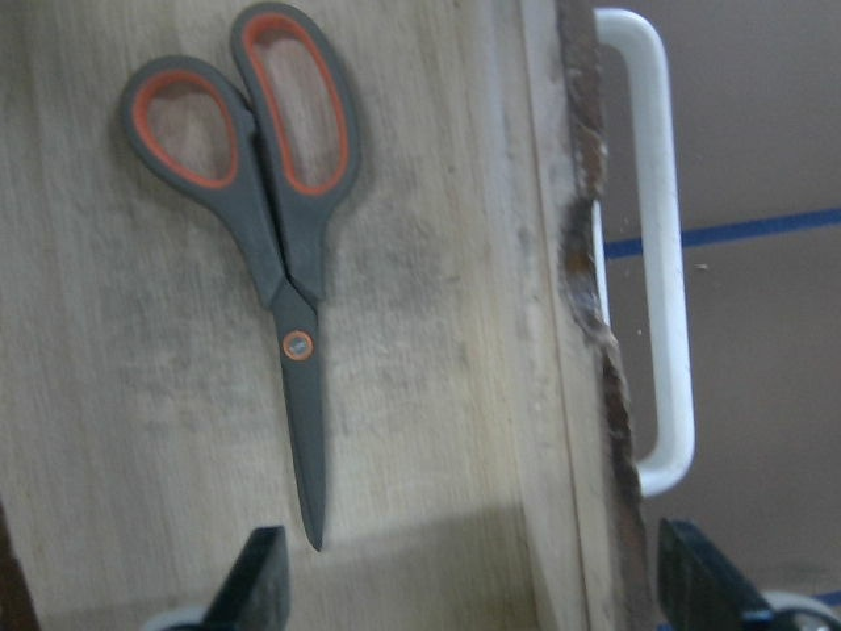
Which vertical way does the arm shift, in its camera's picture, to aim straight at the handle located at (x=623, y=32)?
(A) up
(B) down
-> A
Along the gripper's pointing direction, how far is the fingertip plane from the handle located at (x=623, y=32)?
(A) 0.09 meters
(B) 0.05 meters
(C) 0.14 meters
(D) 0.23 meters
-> B
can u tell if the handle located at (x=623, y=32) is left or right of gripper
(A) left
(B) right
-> B
